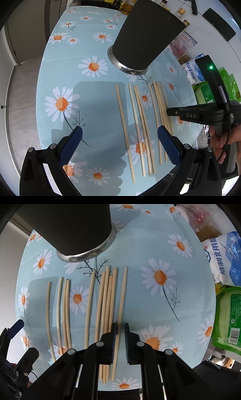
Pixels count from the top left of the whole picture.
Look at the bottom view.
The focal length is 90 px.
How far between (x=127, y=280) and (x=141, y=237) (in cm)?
8.7

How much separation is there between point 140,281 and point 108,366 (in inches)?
5.70

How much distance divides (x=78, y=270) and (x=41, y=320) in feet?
0.392

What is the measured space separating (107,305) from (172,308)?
0.101m

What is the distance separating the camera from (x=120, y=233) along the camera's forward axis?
0.427 feet

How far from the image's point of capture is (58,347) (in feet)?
0.423

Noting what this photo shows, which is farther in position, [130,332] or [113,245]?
[113,245]

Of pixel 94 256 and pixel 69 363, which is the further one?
pixel 94 256

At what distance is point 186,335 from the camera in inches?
5.11

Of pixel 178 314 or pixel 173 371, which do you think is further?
pixel 178 314

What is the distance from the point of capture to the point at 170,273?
0.427ft

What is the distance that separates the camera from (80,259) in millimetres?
127

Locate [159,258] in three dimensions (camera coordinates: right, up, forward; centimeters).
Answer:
(6.7, 7.6, 13.0)

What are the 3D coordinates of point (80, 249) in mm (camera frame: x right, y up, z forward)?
(-57, 80, 109)

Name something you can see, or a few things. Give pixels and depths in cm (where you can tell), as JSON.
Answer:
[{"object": "black holder", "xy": [72, 226]}, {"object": "outermost chopstick", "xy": [121, 300], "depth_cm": 13.0}]

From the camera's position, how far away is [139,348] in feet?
0.243

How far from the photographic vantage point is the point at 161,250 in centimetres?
13.0

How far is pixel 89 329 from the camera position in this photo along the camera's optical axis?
12.9cm
